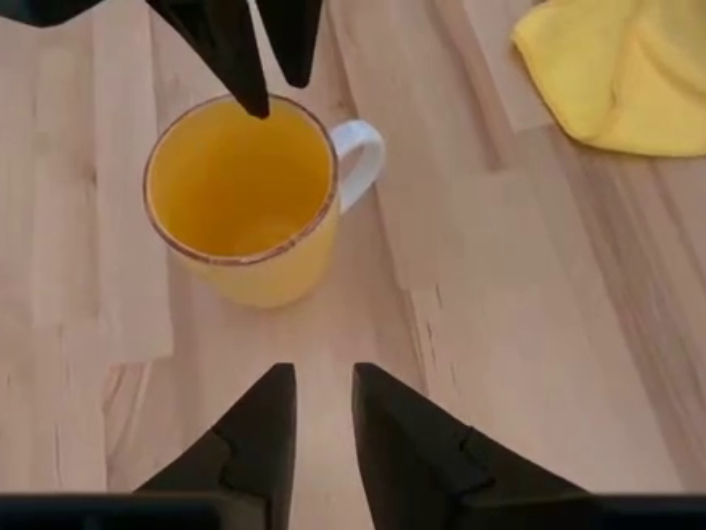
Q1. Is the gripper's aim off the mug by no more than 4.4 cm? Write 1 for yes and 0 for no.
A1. 1

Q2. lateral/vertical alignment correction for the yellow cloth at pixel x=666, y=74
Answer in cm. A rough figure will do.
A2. 23 to the right / 7 up

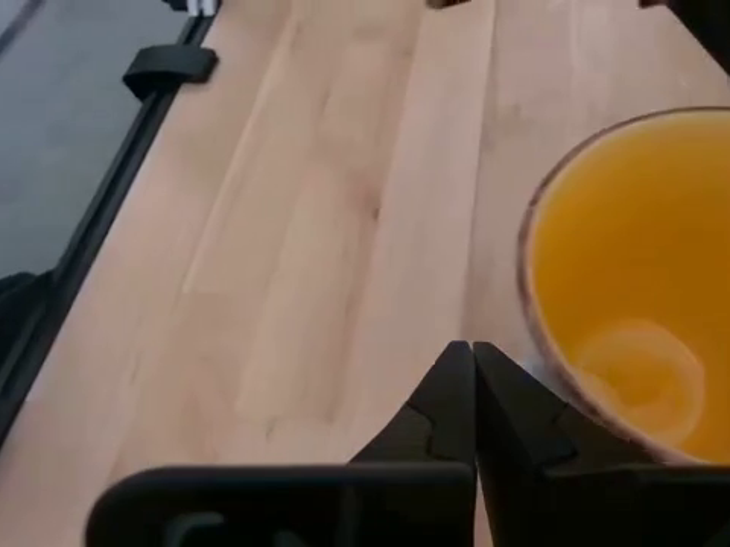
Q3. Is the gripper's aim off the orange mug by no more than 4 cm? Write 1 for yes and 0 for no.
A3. 0

